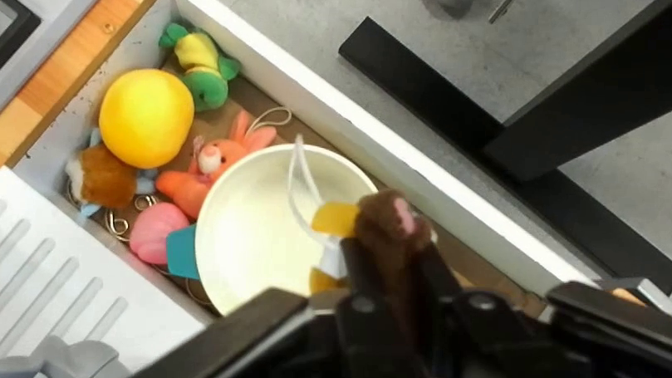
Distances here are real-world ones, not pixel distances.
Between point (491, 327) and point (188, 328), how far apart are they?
0.847ft

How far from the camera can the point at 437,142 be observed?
3.450 feet

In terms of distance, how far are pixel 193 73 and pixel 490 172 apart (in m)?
0.699

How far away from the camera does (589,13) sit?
1114 mm

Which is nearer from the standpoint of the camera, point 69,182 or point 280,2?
point 69,182

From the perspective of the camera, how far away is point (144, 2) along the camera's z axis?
0.374m

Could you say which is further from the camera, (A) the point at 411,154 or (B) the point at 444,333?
(A) the point at 411,154

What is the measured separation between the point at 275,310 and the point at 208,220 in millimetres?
279

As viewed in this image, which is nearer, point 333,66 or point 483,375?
point 483,375

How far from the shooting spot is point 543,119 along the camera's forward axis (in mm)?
777

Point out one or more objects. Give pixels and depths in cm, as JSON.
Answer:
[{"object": "brown plush toy", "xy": [385, 223], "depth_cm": 15.9}]

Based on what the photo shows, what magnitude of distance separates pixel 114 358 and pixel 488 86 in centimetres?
88.8

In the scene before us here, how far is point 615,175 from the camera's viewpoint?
107.2 centimetres

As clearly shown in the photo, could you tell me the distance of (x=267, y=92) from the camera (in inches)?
18.01

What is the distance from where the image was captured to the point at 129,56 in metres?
0.399

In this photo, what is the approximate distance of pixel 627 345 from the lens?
0.370 ft

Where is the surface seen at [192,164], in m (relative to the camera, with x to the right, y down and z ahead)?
(-0.103, -0.017, 0.434)

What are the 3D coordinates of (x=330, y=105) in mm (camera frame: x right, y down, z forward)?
(-4, -55, 402)
